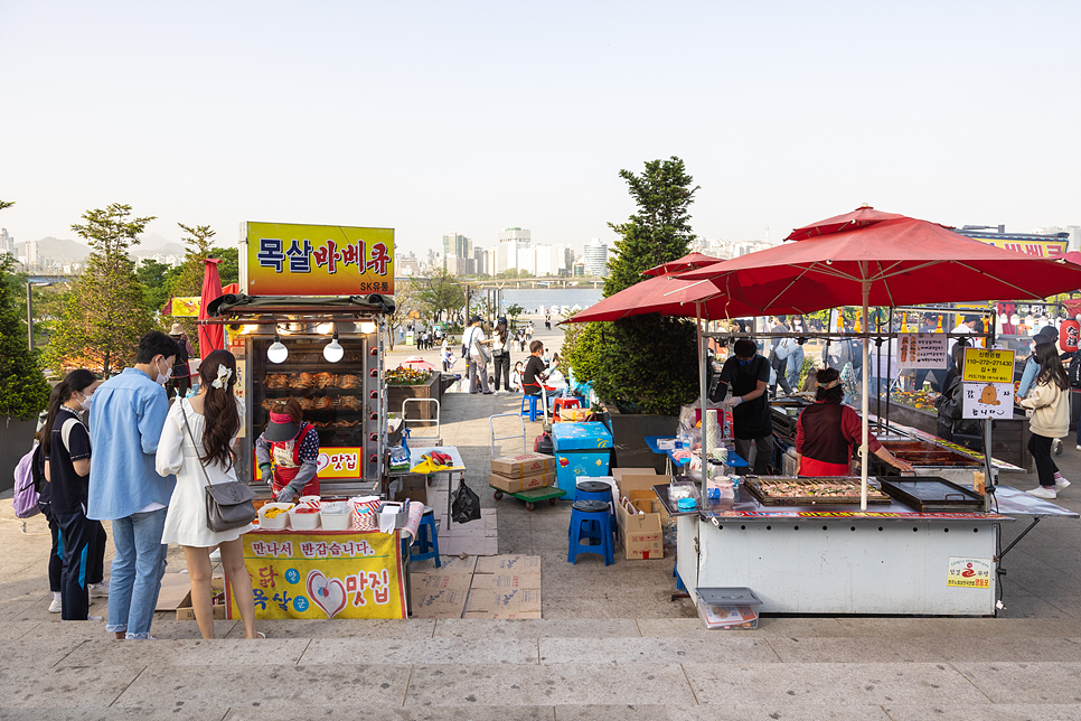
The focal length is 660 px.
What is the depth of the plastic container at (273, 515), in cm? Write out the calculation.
Edge pixels: (259, 527), (293, 502)
Actual size ≈ 30.2 cm
Size in pixels = √((293 - 259)² + (527 - 502)²) = 42 px
Distance = focal length × actual size / size in pixels = 660 × 30.2 / 42 = 474.6 cm
